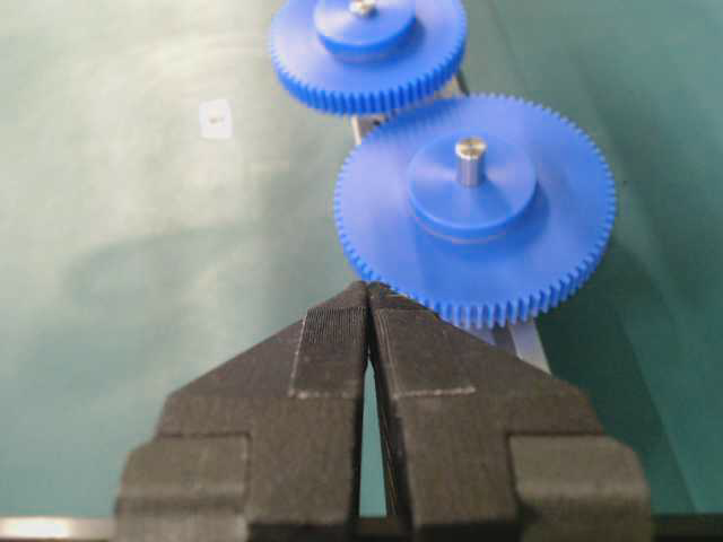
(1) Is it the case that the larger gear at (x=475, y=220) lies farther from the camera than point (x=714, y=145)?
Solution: No
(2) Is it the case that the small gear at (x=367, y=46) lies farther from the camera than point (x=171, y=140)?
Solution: No
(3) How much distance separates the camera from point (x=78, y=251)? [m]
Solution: Approx. 0.39 m
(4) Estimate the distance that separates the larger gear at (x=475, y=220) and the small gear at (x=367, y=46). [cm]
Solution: Approx. 9 cm
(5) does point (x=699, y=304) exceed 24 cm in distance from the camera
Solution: Yes
